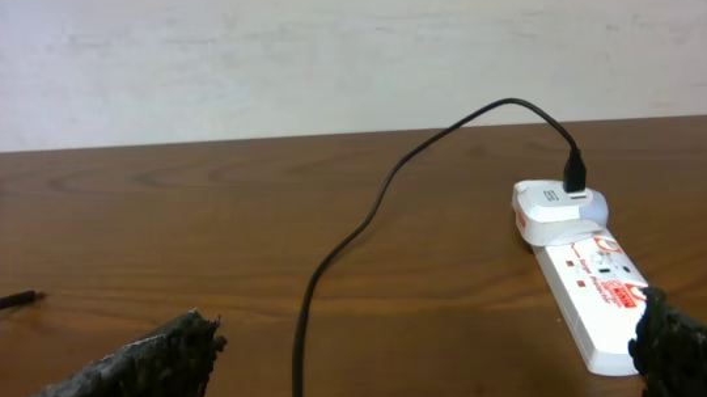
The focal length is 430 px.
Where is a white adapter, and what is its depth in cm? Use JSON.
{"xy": [596, 282], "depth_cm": 30.5}
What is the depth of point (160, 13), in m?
0.53
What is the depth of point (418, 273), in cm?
36.0
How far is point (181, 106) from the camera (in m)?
0.59
